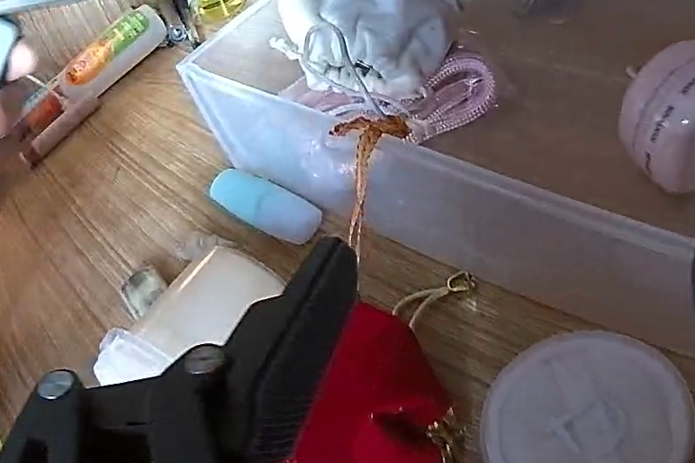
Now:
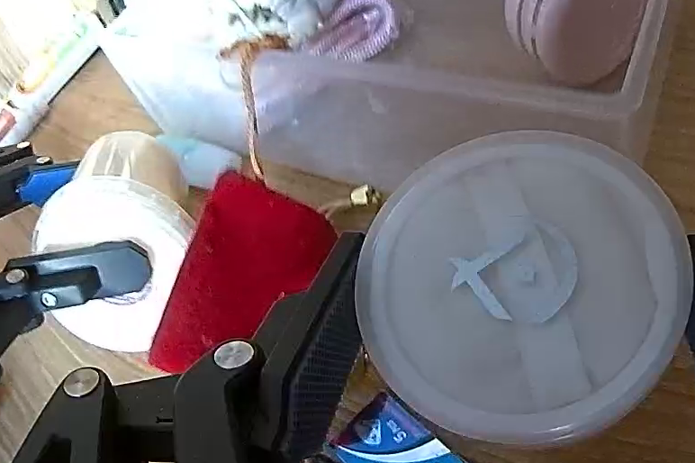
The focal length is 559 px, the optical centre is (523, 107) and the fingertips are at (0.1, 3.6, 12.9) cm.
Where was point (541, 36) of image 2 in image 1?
[660, 157]
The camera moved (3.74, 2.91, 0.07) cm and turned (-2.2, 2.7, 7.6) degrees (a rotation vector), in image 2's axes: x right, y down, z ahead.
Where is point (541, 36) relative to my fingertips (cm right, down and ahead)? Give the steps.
Match in image 1: (660, 157)
Lens distortion: small
Corrected for the turn = (660, 157) rotated by (2.2, -2.7, -7.6) degrees = (636, 119)
Shift in x = 636 - 541 = 95 px
Pixels from centre = 636 - 523 = 113 px
Depth = (focal length * move right - pixels from centre * move ahead) / shift = (559 * 3.74 - 113 * 0.07) / 95 = (2090.66 - 7.91) / 95 = 2082.75 / 95 = 21.9 cm
Right of the camera = (x - centre x) * depth / focal length = (541 - 523) * 21.9 / 559 = 0.7 cm
Down from the camera = (y - centre y) * depth / focal length = (36 - 107) * 21.9 / 559 = -2.8 cm
Offset = (right, down, depth) - fingertips = (0.7, -2.8, 21.9) - (0.1, 3.6, 12.9) = (0.6, -6.4, 9.0) cm
Is that point where the fingertips would close? no
